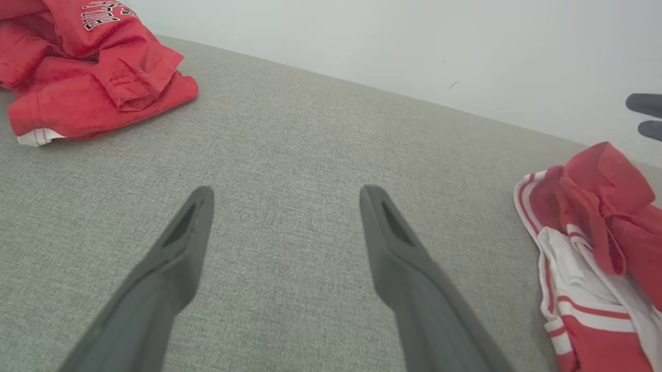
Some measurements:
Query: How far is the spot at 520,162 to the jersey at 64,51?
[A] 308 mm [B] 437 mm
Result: B
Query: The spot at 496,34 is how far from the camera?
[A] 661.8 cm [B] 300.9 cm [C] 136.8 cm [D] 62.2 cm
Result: D
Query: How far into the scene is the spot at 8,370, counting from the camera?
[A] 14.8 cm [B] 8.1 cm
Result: A
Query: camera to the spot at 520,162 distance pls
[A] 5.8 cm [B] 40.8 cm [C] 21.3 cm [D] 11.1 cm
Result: B
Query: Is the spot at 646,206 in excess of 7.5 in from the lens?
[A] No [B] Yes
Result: B
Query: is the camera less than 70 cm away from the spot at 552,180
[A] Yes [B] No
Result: A
